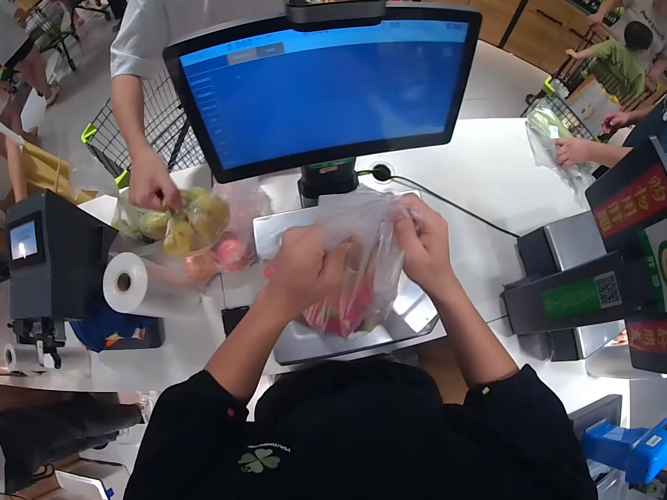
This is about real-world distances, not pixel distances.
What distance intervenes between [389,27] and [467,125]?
0.661 metres

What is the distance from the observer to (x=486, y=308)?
0.725 metres

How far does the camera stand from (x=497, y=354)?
1.154 feet

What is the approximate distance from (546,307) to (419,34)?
0.562m

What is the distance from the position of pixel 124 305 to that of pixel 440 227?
53.1 centimetres

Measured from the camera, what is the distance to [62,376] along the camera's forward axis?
23.23 inches

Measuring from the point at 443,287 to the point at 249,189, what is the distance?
44.4 centimetres

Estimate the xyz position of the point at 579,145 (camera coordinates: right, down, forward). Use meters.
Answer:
(0.740, -0.312, 0.709)

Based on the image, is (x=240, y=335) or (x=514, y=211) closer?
(x=240, y=335)

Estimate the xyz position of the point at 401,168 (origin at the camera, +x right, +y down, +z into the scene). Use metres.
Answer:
(0.181, -0.218, 0.821)

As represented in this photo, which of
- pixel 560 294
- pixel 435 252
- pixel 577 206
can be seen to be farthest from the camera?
pixel 577 206

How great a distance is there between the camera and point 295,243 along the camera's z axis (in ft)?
0.979

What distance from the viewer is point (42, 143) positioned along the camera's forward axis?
1124 millimetres

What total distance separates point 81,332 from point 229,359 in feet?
1.724

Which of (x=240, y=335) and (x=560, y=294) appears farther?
(x=560, y=294)

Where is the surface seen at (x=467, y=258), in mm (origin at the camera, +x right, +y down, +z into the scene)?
(344, 23, 768)

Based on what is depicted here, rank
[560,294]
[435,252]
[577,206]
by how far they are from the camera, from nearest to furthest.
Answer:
[435,252], [560,294], [577,206]

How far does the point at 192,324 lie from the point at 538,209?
1006 millimetres

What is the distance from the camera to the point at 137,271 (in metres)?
0.498

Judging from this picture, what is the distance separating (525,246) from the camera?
756mm

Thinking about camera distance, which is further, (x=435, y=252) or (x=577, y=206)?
(x=577, y=206)

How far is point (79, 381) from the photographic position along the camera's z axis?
0.596 m

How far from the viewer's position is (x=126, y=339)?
618 mm
